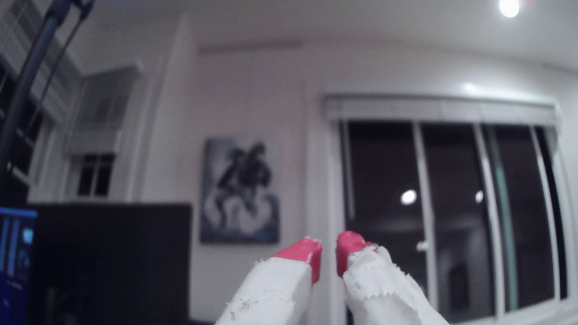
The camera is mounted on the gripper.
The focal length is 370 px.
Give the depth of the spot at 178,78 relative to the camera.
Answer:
Depth: 204.3 cm.
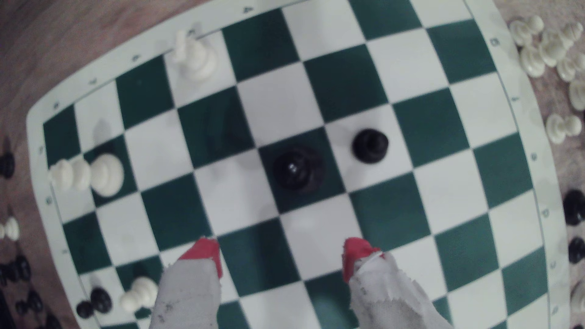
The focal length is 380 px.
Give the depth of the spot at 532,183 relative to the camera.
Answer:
Depth: 19.5 cm.
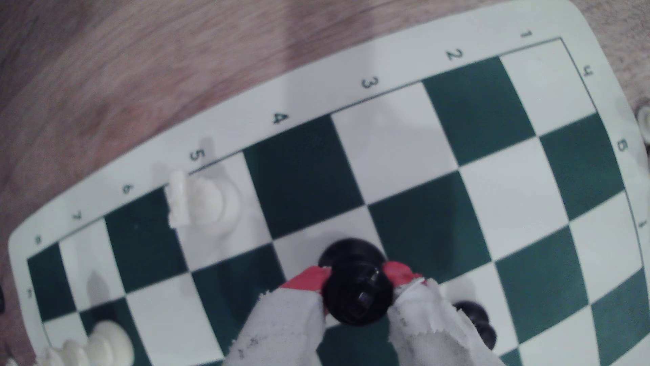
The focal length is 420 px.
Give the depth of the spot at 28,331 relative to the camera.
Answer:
Depth: 16.0 cm.
